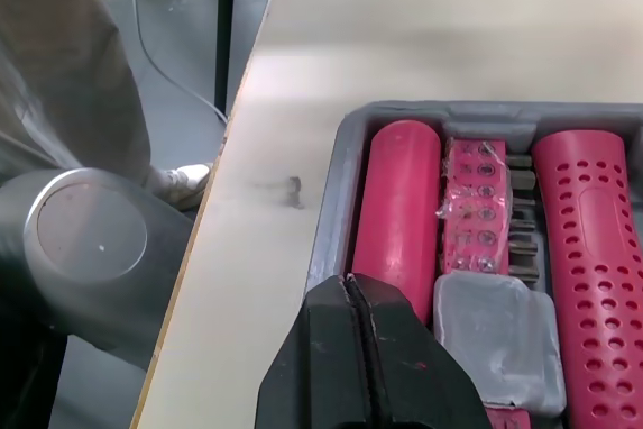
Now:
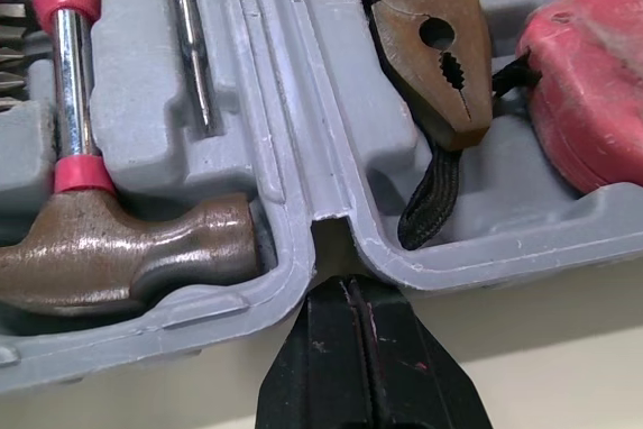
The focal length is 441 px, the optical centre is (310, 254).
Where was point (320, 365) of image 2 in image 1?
on the gripper
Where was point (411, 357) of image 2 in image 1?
on the gripper
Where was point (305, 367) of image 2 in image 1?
on the gripper
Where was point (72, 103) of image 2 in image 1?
out of view
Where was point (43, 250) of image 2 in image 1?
out of view
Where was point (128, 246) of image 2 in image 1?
out of view
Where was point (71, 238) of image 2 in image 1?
out of view
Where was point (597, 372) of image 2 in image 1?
out of view
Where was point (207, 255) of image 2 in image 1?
out of view
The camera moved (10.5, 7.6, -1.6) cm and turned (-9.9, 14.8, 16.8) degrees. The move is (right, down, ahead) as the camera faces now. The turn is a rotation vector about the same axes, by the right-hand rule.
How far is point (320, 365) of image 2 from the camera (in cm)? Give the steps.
Match in image 1: it moves with the camera, so can't triangulate
Depth ≈ 6.5 cm
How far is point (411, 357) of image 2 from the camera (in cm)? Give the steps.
Match in image 1: it moves with the camera, so can't triangulate
Depth ≈ 6.7 cm
